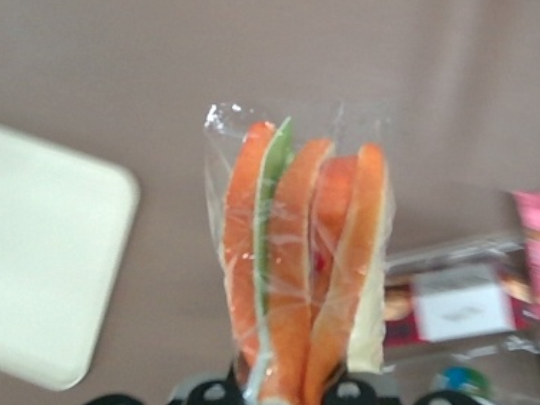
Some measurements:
Operator: Is point [56, 6] farther from the camera than point [401, 379], or is it the other way around? Reply in plain English.
Robot: Point [56, 6] sits farther back.
Operator: camera distance: the sandwich at [301, 262] less than point [182, 160]?
Robot: Yes.
Operator: How far is point [149, 359] from me, looking through this camera? Answer in millimeters. Reply in plain English.
Robot: Roughly 666 mm.
Operator: Which sits further from the lens, point [278, 36] or point [10, 244]? Reply in plain English.
Robot: Point [10, 244] is deeper.
Operator: If I'm looking through this camera, how far away is point [169, 83]? Answer in millimeters. Reply in plain English.
Robot: 635 mm from the camera.
Operator: Length of the straight line joining point [182, 160] and the sandwich at [301, 262]? Answer in millimeters. Reply in plain English.
Robot: I'd say 519 mm.
